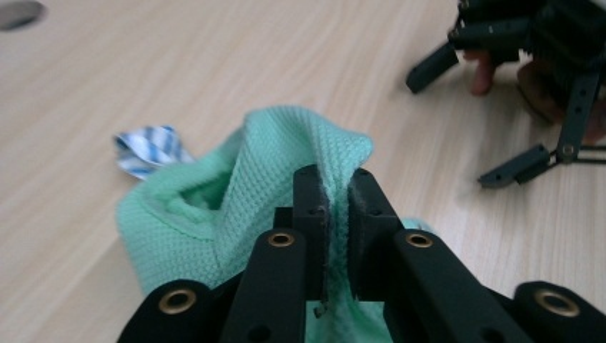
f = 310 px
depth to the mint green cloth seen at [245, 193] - 129 mm
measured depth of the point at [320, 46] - 281 mm
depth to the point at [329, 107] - 242 mm
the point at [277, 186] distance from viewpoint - 125 mm
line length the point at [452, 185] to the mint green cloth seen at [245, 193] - 150 mm
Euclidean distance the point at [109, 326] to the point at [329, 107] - 194 mm
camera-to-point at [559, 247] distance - 191 mm
